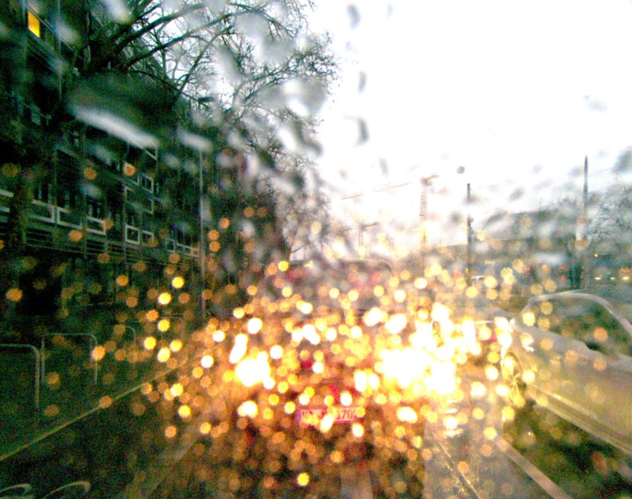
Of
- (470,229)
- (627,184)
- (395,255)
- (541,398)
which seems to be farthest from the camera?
(395,255)

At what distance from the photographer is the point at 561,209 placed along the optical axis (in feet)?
216

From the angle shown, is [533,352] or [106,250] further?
[106,250]

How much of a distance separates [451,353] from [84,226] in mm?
21423

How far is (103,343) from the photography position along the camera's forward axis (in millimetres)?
13970

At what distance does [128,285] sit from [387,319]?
3037 centimetres

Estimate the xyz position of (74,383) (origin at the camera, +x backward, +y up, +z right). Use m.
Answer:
(-8.35, -2.47, -4.35)

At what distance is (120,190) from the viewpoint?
1235 inches

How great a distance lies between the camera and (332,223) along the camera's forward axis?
202ft

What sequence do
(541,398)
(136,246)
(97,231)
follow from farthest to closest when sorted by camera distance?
(136,246)
(97,231)
(541,398)

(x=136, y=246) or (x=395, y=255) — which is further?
(x=395, y=255)

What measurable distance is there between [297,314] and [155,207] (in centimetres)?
3162

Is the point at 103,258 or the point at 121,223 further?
the point at 121,223

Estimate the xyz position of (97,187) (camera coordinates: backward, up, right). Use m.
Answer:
(-28.56, 3.54, -12.92)

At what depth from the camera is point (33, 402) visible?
23.3 ft

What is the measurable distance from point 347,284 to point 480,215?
32774 mm

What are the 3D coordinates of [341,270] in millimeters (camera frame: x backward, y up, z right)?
(-5431, -272, 329)

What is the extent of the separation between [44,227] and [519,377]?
859 inches

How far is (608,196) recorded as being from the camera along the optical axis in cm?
5783

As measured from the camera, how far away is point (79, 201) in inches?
1122

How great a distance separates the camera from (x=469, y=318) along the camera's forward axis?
9.41 m

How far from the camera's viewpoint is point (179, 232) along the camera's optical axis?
39579mm

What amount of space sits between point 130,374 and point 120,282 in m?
24.7
